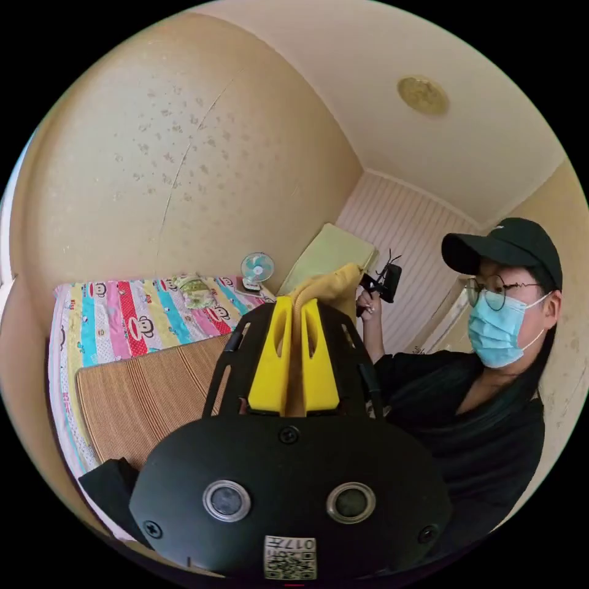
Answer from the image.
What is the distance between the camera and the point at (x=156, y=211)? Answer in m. 1.05
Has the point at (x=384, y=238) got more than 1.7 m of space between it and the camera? yes
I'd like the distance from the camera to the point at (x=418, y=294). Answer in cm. 273
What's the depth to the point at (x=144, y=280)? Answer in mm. 1292
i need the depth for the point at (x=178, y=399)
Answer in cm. 82
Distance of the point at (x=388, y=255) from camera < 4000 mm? yes
